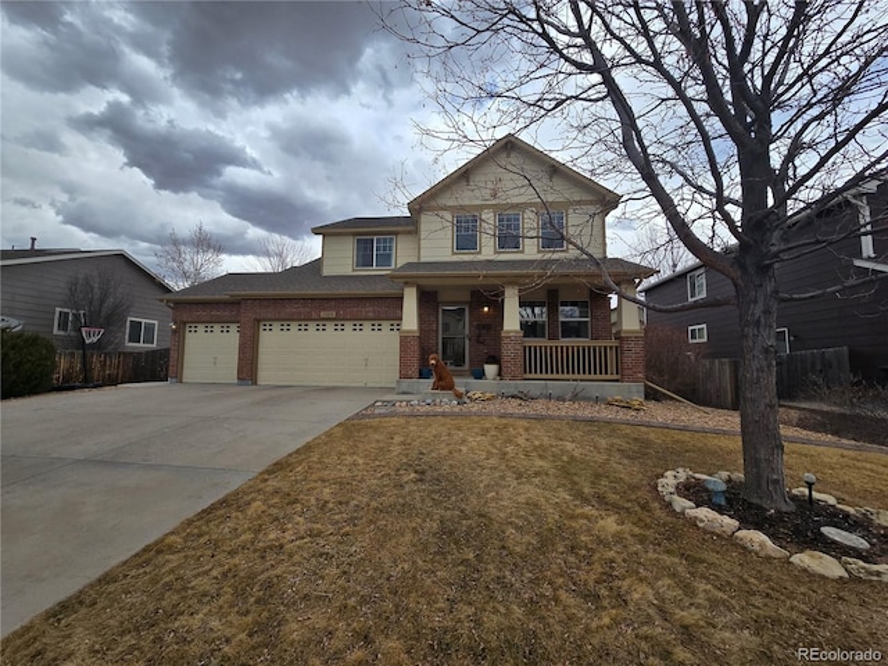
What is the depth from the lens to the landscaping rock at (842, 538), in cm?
287.9
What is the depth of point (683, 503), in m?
3.435
